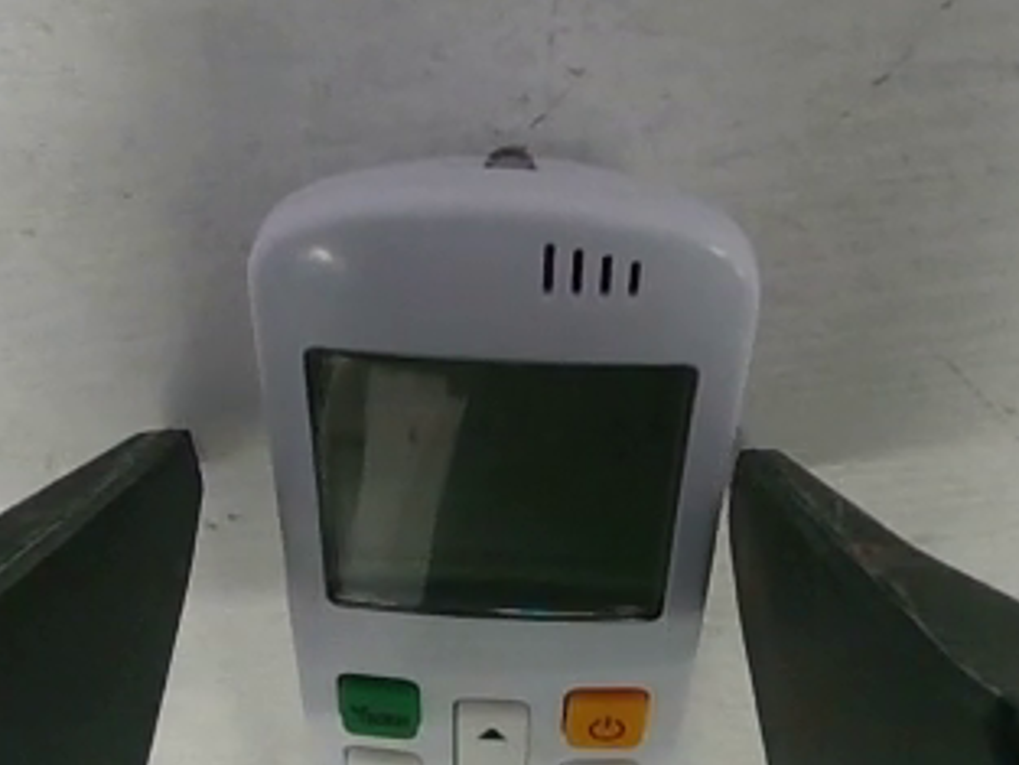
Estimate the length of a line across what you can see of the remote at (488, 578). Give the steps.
Actual size ≈ 4.6 cm
Edges: (289, 599), (710, 555)
Apparent size = √((710 − 289)² + (599 − 555)²) = 423 px
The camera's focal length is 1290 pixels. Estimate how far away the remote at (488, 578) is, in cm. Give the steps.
Depth = focal length × actual size / apparent size = 1290 × 4.6 / 423 = 14.0 cm
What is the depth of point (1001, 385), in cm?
14.5
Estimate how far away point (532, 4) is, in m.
0.118
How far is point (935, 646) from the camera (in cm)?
8.7
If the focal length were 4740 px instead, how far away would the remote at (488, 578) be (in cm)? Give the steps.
Depth = focal length × actual size / apparent size = 4740 × 4.6 / 423 = 51.5 cm
